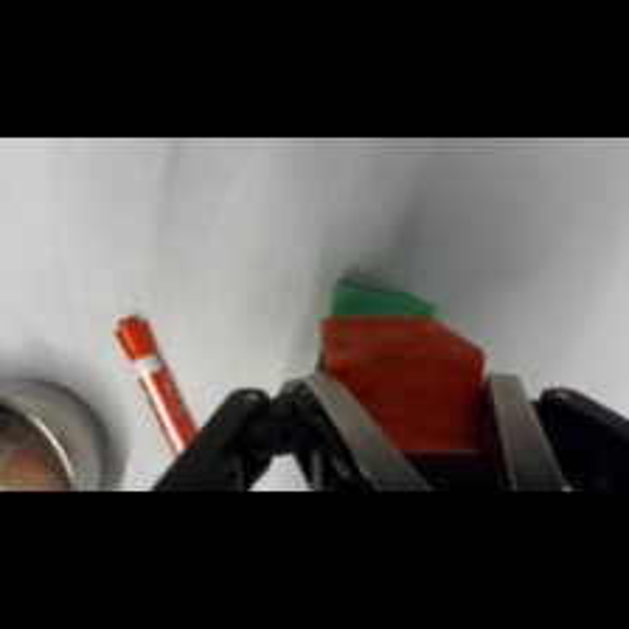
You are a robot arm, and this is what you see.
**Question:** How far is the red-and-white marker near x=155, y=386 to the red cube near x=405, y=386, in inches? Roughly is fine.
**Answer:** Looks like 7in.

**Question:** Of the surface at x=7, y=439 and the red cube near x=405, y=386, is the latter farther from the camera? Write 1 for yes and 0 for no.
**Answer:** 0

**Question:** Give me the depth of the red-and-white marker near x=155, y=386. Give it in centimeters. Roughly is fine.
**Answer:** It's roughly 23cm from the lens.

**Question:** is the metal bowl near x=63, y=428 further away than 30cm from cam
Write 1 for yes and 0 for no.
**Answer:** 0

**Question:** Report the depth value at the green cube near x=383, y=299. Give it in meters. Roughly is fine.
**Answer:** Close to 0.18m.

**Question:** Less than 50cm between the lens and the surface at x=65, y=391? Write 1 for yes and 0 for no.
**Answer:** 1

